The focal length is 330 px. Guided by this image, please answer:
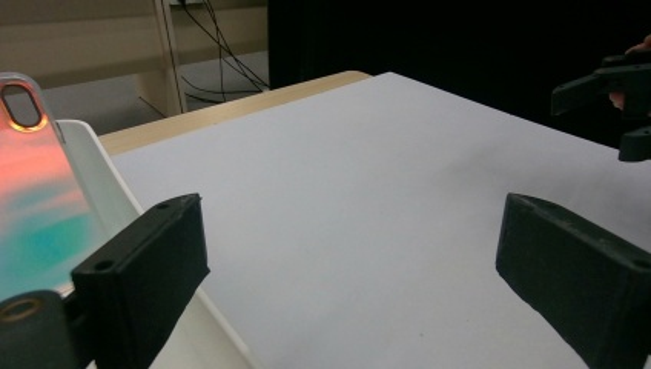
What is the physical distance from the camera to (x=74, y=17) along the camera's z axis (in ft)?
4.107

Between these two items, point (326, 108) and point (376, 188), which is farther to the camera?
point (326, 108)

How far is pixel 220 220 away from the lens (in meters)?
0.305

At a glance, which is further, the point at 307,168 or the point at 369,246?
the point at 307,168

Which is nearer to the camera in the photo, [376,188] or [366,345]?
[366,345]

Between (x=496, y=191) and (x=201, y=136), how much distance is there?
365mm

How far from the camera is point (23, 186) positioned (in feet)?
0.742

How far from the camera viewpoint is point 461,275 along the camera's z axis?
0.279 metres

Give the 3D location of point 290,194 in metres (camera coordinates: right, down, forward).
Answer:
(-0.036, 0.010, 0.346)

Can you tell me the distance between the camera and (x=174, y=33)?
4.895ft

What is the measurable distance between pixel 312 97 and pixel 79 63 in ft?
4.267

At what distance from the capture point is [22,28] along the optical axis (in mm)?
1177

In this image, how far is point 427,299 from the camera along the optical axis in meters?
0.257

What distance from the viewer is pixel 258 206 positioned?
325 mm

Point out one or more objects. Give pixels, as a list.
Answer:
- phone (34,197)

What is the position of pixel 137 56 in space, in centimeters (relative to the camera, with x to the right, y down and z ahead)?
(-82.8, -56.8, 145.7)

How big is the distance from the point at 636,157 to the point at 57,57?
5.587 ft

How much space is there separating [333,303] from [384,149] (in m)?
0.244
